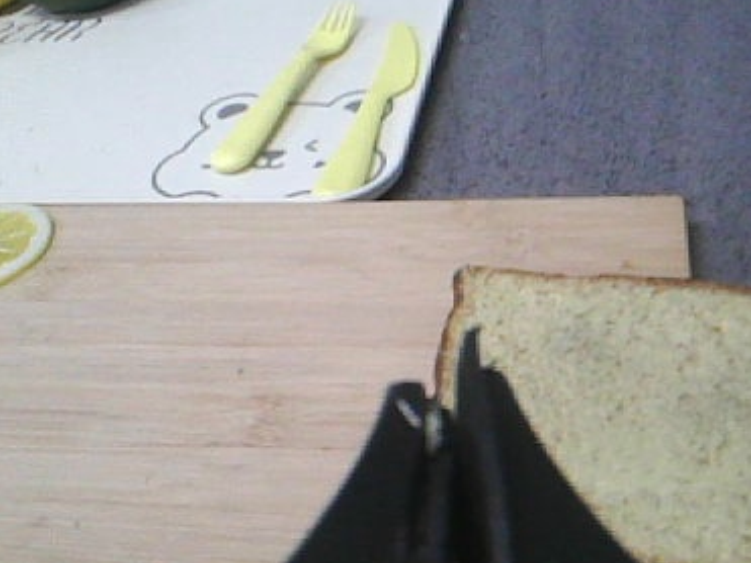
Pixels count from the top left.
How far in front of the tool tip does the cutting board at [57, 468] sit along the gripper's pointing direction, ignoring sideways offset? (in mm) Approximately 179 mm.
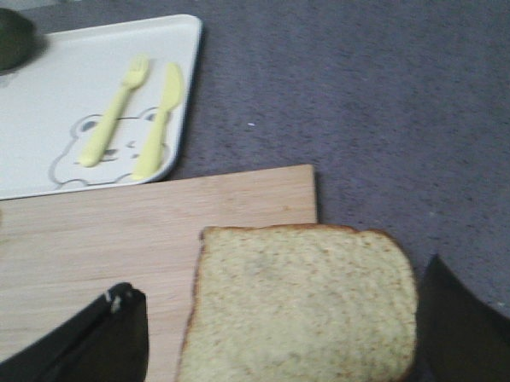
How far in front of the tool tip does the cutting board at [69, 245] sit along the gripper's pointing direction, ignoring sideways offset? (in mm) Approximately 201 mm.
